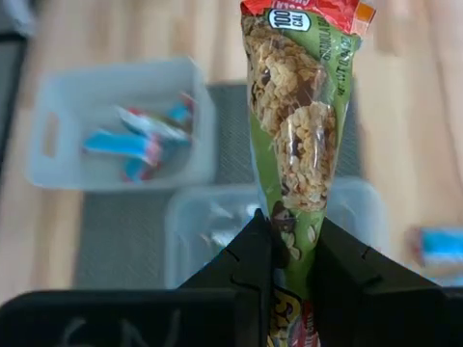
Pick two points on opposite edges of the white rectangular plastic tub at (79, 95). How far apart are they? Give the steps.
Real size ≈ 14.3 cm
Edge pixels: (117, 64), (123, 189)
Size in pixels = √((123 − 117)² + (189 − 64)²) = 125 px
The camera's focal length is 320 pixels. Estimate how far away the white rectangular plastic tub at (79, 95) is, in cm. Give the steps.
Depth = focal length × real size / size in pixels = 320 × 14.3 / 125 = 36.6 cm
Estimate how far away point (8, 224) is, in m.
0.419
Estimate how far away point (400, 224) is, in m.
0.345
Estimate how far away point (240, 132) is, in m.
0.399
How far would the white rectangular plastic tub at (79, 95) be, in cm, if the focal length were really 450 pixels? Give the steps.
Depth = focal length × real size / size in pixels = 450 × 14.3 / 125 = 51.5 cm
